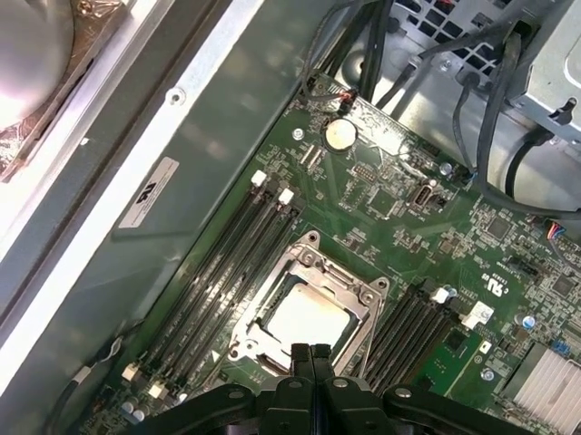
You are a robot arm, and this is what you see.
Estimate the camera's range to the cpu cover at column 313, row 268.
Depth: 23.3 centimeters.
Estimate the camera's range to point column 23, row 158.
Depth: 26.3 centimeters.
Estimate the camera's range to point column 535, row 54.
Depth: 16.0 centimeters.
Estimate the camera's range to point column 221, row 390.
Depth: 10.6 centimeters.
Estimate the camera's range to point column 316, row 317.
Depth: 23.2 centimeters.
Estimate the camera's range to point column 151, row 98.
Depth: 9.1 centimeters.
